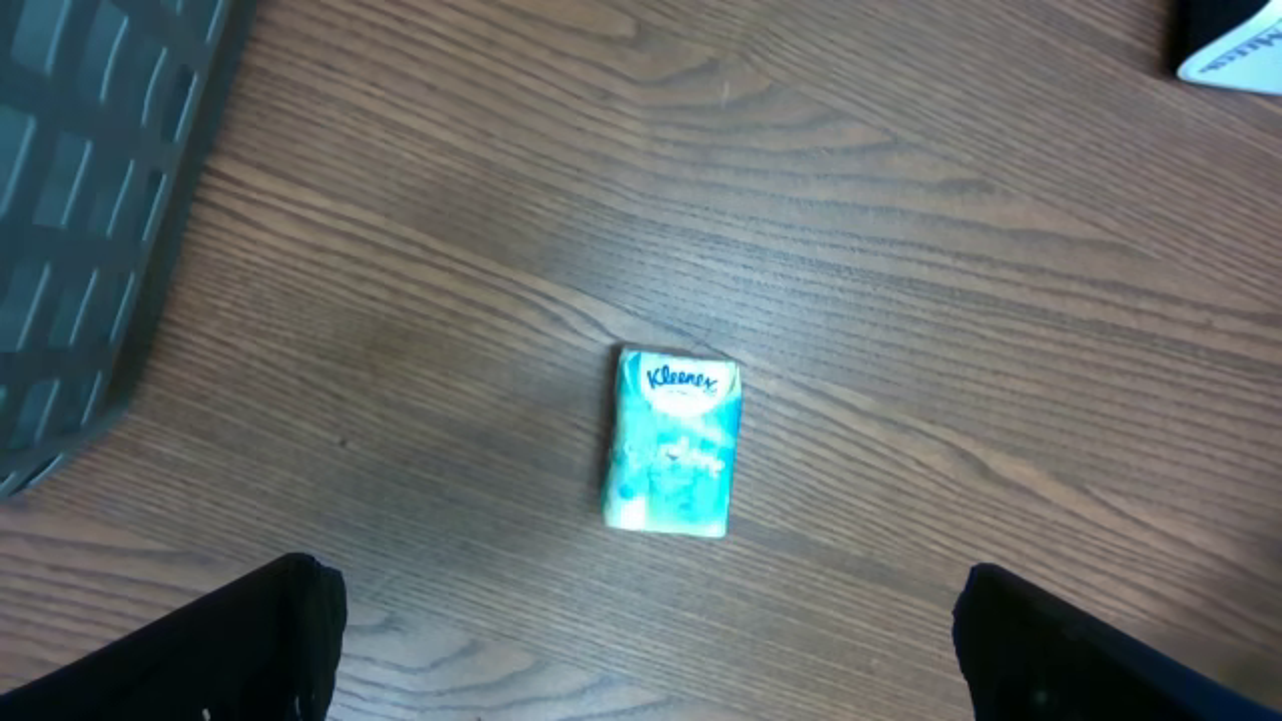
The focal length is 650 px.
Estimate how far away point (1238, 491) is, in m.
0.338
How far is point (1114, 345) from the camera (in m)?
0.324
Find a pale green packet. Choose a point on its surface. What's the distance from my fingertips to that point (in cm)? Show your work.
Where the fingertips would meet: at (637, 592), depth ≈ 9.5 cm
Pale green packet: at (670, 477), depth ≈ 26.9 cm
Ahead = object depth − fingertip depth = 26.9 − 9.5 = 17.4 cm
Right of the fingertips ≈ 1.2 cm
Down from the fingertips ≈ 1.4 cm
Total distance = √(ahead² + right² + down²) = √(17.4² + 1.2² + 1.4²) = 17.5 cm
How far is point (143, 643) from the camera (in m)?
0.066
